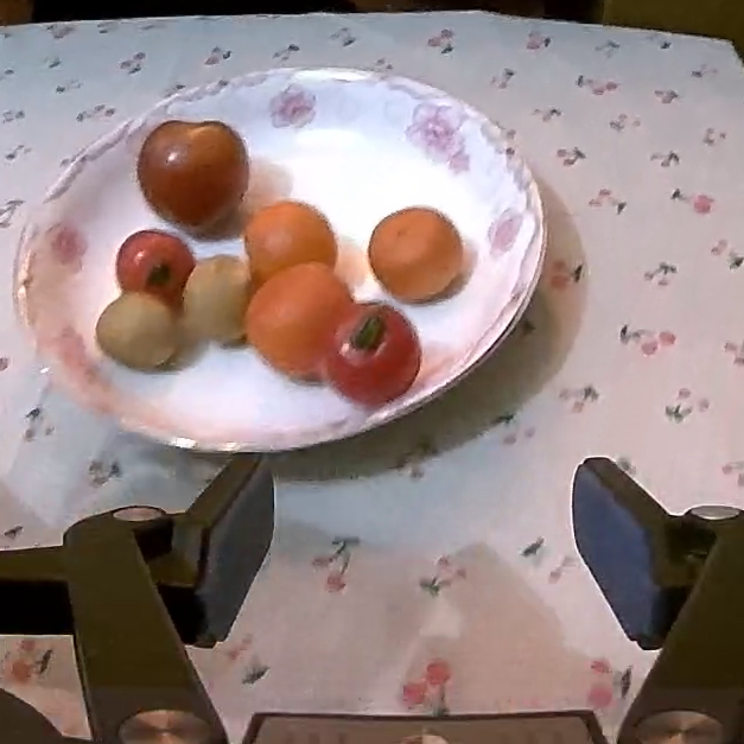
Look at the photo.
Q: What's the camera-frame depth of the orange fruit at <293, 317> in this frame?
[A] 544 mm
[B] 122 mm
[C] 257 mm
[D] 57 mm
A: C
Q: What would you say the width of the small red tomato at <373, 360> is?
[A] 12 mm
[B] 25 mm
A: B
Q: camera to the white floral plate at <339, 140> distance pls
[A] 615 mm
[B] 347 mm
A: B
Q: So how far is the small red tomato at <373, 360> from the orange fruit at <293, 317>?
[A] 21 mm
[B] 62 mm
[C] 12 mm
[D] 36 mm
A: D
